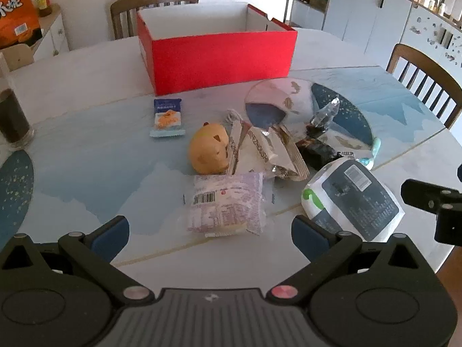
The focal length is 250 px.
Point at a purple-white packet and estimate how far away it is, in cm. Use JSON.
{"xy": [225, 204], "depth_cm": 24.6}
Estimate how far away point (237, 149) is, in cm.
32.2
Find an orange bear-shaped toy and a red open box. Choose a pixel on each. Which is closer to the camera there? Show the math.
Orange bear-shaped toy: pixel (209, 148), depth ≈ 28.6 cm
Red open box: pixel (220, 58), depth ≈ 41.3 cm
Depths: 28.6 < 41.3
Closer to the camera: orange bear-shaped toy
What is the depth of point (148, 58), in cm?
41.2
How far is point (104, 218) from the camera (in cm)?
26.9
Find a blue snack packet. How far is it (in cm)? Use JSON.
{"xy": [166, 118], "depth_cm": 36.8}
